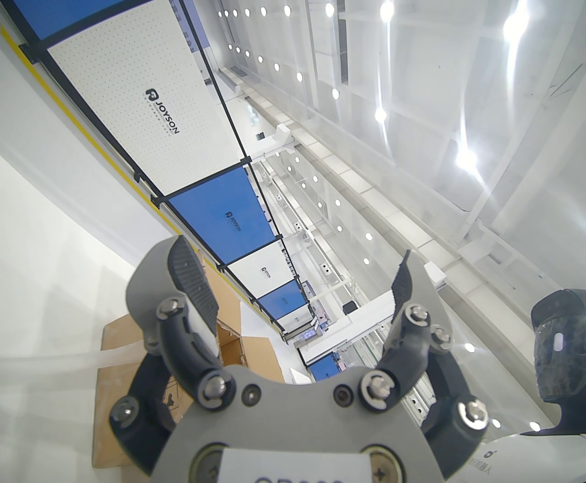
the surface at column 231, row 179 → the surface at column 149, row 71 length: 3.8 ft
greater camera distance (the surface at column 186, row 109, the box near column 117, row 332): the surface at column 186, row 109
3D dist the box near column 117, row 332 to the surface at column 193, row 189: 7.6 ft
